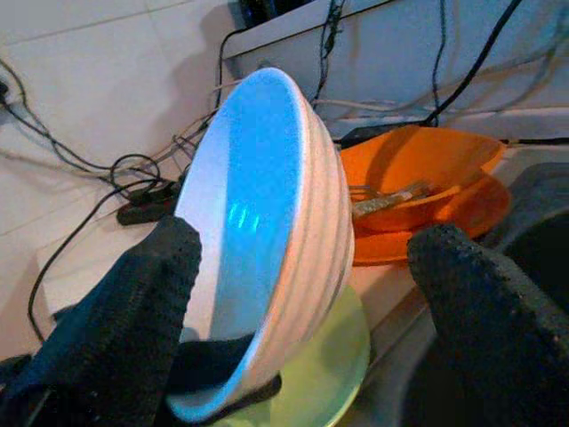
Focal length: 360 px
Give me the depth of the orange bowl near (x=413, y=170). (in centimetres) about 42.0 cm
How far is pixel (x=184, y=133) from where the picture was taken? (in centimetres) about 80.1 cm
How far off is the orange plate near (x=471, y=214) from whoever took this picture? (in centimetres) about 33.4 cm
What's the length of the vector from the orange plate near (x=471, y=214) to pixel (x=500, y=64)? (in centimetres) about 20.3 cm
